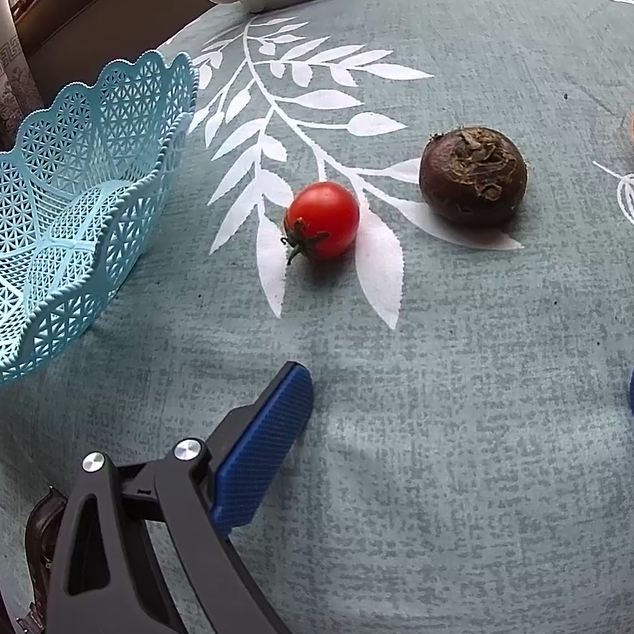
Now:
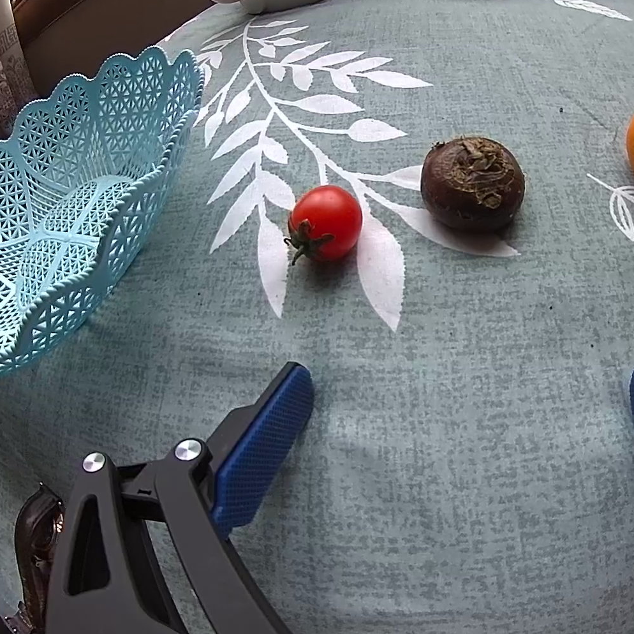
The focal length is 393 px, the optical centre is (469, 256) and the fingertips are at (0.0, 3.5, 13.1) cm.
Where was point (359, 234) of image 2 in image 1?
[356, 230]
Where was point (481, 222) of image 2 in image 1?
[481, 215]
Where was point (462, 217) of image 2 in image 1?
[461, 210]
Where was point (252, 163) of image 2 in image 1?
[251, 162]
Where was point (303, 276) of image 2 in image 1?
[301, 275]
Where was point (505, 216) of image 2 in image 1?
[507, 208]
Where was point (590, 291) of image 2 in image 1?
[597, 285]
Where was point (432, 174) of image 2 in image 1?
[430, 167]
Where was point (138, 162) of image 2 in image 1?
[140, 166]
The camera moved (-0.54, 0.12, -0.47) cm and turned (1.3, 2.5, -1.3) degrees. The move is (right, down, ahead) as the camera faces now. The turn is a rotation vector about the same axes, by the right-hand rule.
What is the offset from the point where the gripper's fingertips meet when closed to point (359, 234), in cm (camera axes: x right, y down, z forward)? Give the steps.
Same point in image 1: (356, 230)
Lens distortion: small
Without the rotation = (356, 230) rotated by (-1.3, -2.5, 1.3) degrees = (338, 236)
Parallax in x = 338 - 359 = -21 px
Pixels from centre = 338 - 469 = -131 px
Depth = (focal length * move right - pixels from centre * move ahead) / parallax = (393 * (-0.54) - (-131) * (-0.47)) / (-21) = (-212.22 - 61.57) / (-21) = -273.79 / (-21) = 13.0 cm
Right of the camera = (x - centre x) * depth / focal length = (359 - 469) * 13.0 / 393 = -3.6 cm
Down from the camera = (y - centre y) * depth / focal length = (234 - 256) * 13.0 / 393 = -0.7 cm
From the fingertips = (right, down, depth) - fingertips = (-3.6, -0.7, 13.0) - (0.0, 3.5, 13.1) = (-3.6, -4.2, -0.1) cm
Between the fingers? no
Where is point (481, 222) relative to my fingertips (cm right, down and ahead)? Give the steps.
Same point in image 1: (481, 215)
Lens distortion: small
Without the rotation = (481, 215) rotated by (-1.3, -2.5, 1.3) degrees = (465, 224)
Parallax in x = 465 - 481 = -16 px
Pixels from centre = 465 - 469 = -4 px
Depth = (focal length * move right - pixels from centre * move ahead) / parallax = (393 * (-0.54) - (-4) * (-0.47)) / (-16) = (-212.22 - 1.88) / (-16) = -214.1 / (-16) = 13.4 cm
Right of the camera = (x - centre x) * depth / focal length = (481 - 469) * 13.4 / 393 = 0.4 cm
Down from the camera = (y - centre y) * depth / focal length = (222 - 256) * 13.4 / 393 = -1.2 cm
From the fingertips = (right, down, depth) - fingertips = (0.4, -1.2, 13.4) - (0.0, 3.5, 13.1) = (0.4, -4.7, 0.3) cm
Between the fingers? no
